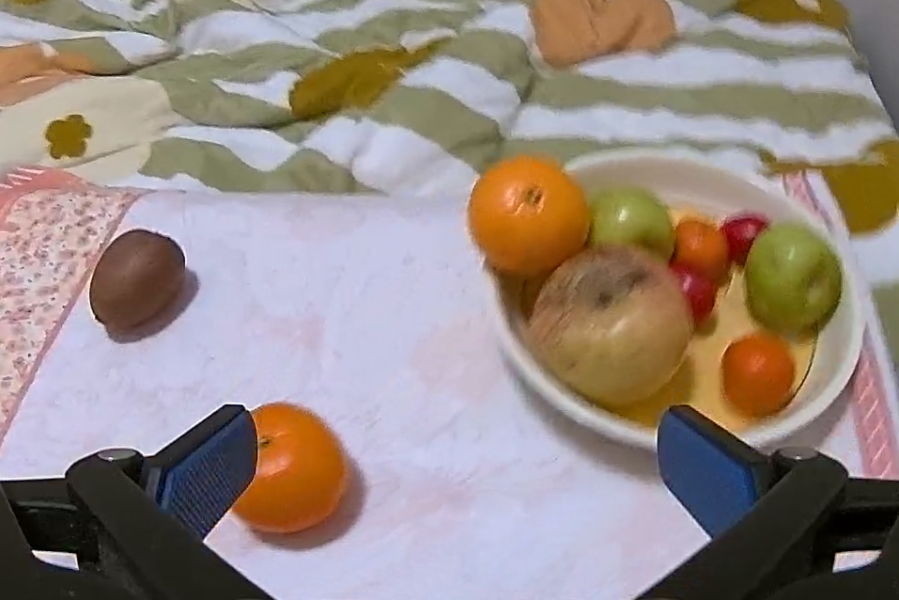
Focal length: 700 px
### To keep a tool well away from the large orange near (528,211), on which side of the red fruit near (742,228) should it wait, right or left in the image?
Right

### If someone behind the camera can't find the red fruit near (742,228), should I say check to the right or left of the large orange near (528,211)?
Right

### The white bowl near (679,177) would end up on which side, right or left, if the picture were turned through 180°?
Left

